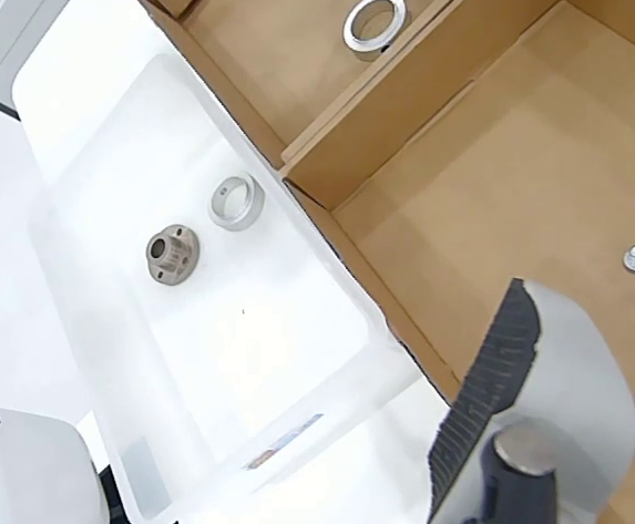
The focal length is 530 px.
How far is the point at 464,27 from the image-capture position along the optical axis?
0.345 meters

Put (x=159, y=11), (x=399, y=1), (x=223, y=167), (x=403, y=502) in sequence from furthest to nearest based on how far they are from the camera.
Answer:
(x=159, y=11) → (x=223, y=167) → (x=399, y=1) → (x=403, y=502)

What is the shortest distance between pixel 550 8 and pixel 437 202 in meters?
0.145

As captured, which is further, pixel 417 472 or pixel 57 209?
pixel 57 209

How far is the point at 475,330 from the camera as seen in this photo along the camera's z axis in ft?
1.091

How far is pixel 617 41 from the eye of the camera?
1.130ft

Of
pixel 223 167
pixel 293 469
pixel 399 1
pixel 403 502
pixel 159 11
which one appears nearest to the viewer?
pixel 403 502

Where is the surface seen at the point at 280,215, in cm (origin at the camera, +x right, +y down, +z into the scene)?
(-3.4, -3.6, 42.6)

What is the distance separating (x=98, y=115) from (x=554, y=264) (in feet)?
1.656

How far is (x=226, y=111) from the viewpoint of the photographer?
364 mm

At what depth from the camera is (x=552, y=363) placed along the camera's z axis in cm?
8.3

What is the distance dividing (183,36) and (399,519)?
0.444m

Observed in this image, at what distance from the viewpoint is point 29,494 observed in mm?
431

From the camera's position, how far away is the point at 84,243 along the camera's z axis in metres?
0.481

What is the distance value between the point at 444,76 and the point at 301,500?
0.979 ft

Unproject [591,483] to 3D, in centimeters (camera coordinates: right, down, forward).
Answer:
(3.9, 3.2, 7.9)

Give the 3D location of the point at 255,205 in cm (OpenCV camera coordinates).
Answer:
(-5.5, -4.5, 43.6)

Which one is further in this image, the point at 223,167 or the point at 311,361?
the point at 223,167

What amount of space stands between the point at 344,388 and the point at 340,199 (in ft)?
0.495

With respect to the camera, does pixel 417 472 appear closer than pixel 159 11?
Yes

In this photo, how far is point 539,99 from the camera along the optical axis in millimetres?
357

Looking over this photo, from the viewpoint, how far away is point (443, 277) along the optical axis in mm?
351

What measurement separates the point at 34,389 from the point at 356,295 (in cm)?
171.1
